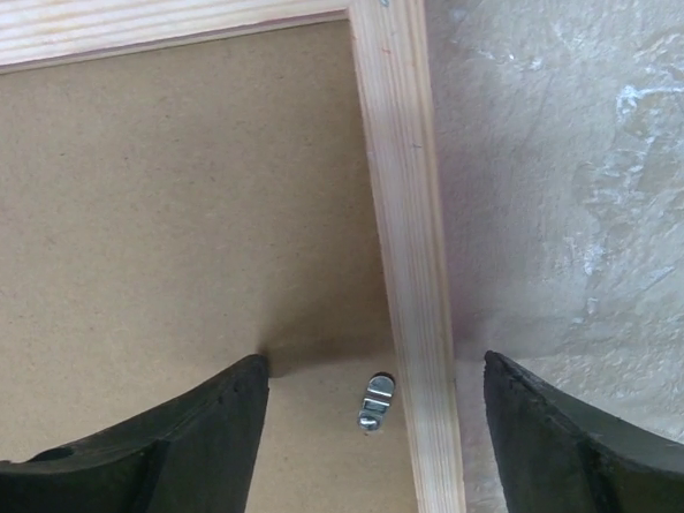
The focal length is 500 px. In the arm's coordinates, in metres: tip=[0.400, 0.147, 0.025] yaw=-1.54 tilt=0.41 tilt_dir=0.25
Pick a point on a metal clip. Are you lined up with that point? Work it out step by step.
Metal clip: pixel (379, 392)
Spot straight below the gripper: (374, 361)
Offset right in the image ≈ 0.002 m
Offset up in the image ≈ -0.011 m
Image right, in the arm's axes = (cos(yaw), sin(yaw)) = (cos(-1.54), sin(-1.54)) = (0.031, -1.000)
Image up, in the arm's axes = (-sin(yaw), cos(yaw)) = (1.000, 0.031)
Move = offset right · image right + offset up · image up = 0.002 · (0.031, -1.000) + (-0.011) · (1.000, 0.031) = (-0.011, -0.002) m
Target = tip + move = (0.400, 0.147) + (-0.011, -0.002) = (0.389, 0.145) m
Length of the move = √((-0.011)² + (-0.002)²) = 0.011 m
Lined up (within 0.02 m)? 0.011 < 0.02, so yes
